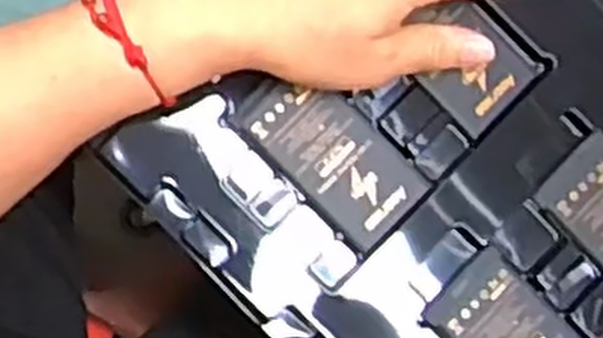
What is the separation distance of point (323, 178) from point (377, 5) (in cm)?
8.3

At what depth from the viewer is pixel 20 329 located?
0.612 meters

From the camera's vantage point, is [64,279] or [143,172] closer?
[143,172]

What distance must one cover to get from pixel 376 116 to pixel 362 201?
1.51 inches

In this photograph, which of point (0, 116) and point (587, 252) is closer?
point (0, 116)

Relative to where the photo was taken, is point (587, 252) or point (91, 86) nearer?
point (91, 86)

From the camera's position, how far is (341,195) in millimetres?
444

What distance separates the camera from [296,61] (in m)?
0.403

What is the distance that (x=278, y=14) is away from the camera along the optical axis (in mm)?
396

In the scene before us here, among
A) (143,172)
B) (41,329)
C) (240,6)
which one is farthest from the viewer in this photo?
(41,329)

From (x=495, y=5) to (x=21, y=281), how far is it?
0.333 meters

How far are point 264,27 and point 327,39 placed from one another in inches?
1.03

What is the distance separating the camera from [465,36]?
437 millimetres

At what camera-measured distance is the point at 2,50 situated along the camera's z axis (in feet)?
1.298

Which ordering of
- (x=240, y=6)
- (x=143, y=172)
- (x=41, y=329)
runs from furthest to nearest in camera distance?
(x=41, y=329)
(x=143, y=172)
(x=240, y=6)

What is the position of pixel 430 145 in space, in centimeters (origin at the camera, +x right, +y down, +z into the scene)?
(5.7, -1.0, 45.0)

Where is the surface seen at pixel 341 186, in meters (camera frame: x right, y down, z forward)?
(0.018, 0.008, 0.445)

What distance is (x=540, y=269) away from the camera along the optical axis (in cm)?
45.5

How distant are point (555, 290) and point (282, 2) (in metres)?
0.182

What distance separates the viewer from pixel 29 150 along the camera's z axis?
0.407 metres

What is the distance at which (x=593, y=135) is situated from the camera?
45.9 cm

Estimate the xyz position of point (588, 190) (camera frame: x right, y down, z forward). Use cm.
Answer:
(13.0, 1.0, 45.9)

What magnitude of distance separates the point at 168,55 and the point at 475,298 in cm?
17.4
